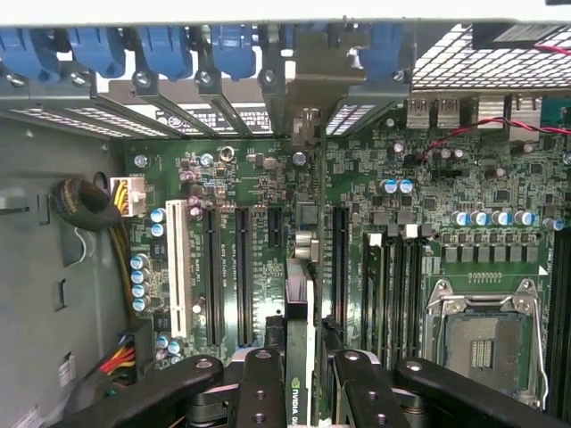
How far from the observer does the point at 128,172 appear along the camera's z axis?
22.3 centimetres

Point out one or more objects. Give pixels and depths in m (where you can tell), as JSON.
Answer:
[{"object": "motherboard", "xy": [268, 177], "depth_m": 0.223}, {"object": "gpu", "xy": [301, 294]}]

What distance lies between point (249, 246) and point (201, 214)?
0.120ft

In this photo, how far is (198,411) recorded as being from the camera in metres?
0.087

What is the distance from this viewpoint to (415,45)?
108 mm

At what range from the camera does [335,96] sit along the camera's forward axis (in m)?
0.122

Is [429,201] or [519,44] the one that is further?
[429,201]

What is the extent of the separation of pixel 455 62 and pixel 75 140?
184mm

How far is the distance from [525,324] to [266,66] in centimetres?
23.4

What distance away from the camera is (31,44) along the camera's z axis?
0.097 m

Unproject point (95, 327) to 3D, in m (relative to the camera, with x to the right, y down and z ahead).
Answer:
(-0.109, 0.063, 0.199)

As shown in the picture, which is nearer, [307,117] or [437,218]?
[307,117]

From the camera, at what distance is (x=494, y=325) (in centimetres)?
22.9

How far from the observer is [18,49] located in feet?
0.320

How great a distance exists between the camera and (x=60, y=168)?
6.69 inches

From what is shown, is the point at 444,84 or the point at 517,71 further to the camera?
the point at 444,84

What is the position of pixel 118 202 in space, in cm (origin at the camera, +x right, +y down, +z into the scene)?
(-9.3, -0.8, 19.4)

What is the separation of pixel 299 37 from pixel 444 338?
0.691 ft
